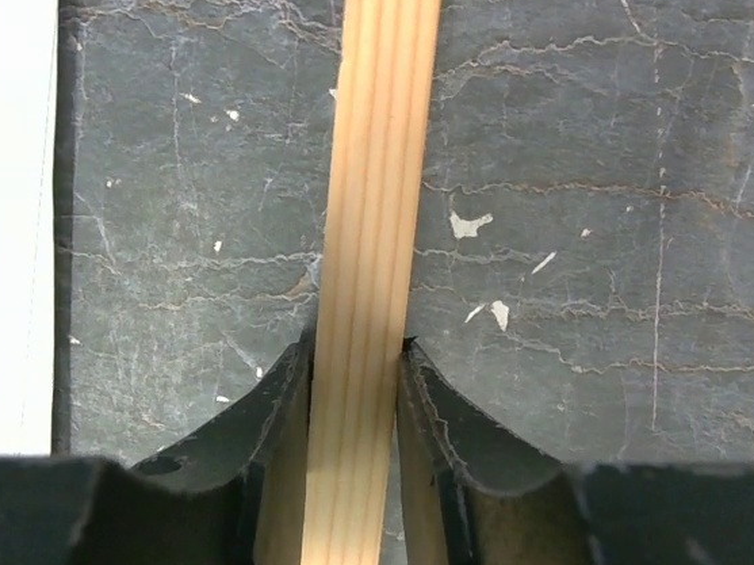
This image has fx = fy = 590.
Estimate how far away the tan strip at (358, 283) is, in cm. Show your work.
Real size: about 2.2 cm
Opposite edges: (320, 280), (408, 289)
Apparent size = sqrt((408 - 320)^2 + (289 - 280)^2) = 88 px
Depth = focal length * real size / apparent size = 590 * 2.2 / 88 = 14.8 cm
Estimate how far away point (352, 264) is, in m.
0.144
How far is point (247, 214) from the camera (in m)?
0.148
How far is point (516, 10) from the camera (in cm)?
14.2
